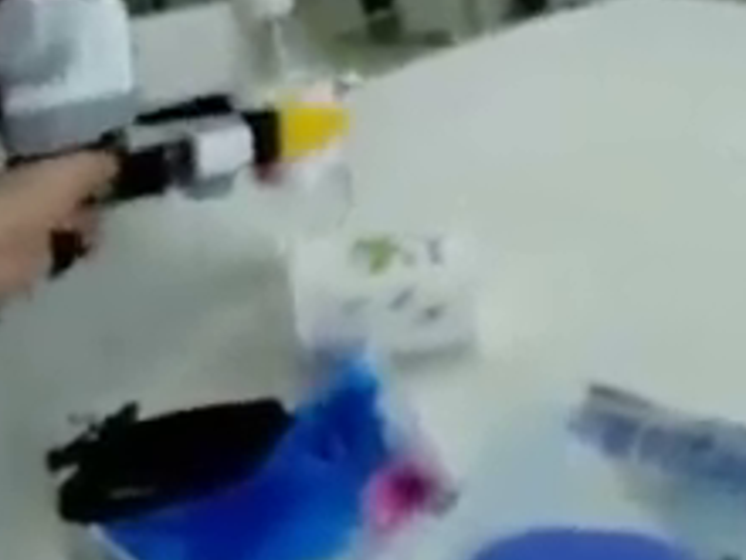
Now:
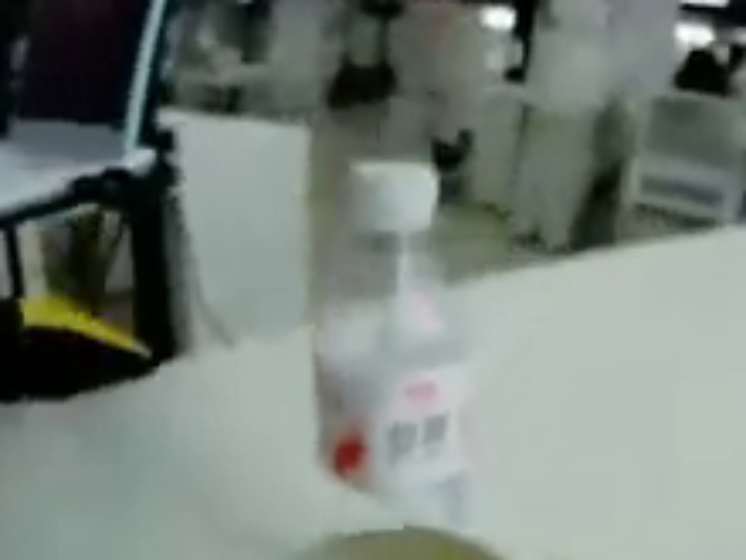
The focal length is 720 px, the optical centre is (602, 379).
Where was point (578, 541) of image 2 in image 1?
[448, 213]
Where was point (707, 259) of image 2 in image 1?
[600, 21]
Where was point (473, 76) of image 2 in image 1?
out of view
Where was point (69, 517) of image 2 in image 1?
[91, 298]
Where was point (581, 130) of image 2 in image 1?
out of view
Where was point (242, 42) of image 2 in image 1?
out of view
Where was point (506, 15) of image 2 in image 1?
out of view
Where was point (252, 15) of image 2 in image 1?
out of view
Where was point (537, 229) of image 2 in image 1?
hidden
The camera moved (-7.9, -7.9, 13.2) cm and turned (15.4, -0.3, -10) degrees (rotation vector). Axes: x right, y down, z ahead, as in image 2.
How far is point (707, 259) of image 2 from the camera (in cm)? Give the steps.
Same point in image 1: (600, 21)
Lens distortion: too large to triangulate
Depth by eye ≈ 85.1 cm
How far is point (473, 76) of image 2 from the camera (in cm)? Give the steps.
Same point in image 1: out of view, so can't triangulate
Depth by eye ≈ 463.5 cm
